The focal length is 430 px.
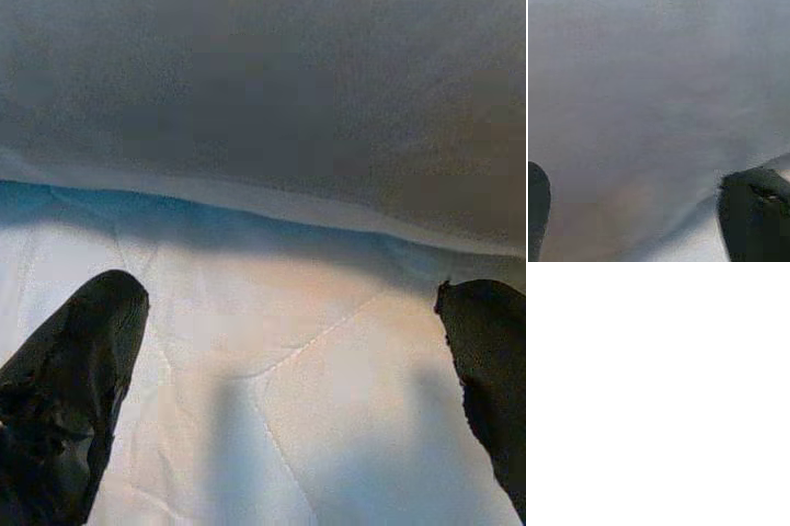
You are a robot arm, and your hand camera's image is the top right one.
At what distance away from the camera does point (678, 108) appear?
0.165 metres

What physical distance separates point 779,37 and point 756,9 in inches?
0.71

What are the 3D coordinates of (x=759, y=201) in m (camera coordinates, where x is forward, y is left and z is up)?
(0.085, -0.019, -0.014)

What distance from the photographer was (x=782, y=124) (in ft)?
0.703

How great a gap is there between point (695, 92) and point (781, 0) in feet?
0.217

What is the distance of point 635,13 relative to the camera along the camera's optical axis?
15.2 cm

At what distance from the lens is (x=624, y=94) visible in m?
0.150

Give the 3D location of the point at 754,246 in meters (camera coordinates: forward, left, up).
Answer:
(0.087, -0.019, -0.023)

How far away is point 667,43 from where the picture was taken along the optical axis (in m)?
0.160

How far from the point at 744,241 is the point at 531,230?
0.145 feet

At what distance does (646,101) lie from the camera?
155 millimetres

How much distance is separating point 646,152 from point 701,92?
3.3 centimetres

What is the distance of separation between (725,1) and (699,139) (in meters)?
0.056

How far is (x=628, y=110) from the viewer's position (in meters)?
0.151

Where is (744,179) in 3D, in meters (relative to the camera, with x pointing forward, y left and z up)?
(0.093, -0.018, -0.010)

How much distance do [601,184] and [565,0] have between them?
0.063 metres

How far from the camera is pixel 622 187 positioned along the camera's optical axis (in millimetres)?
152

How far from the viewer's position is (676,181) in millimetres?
171
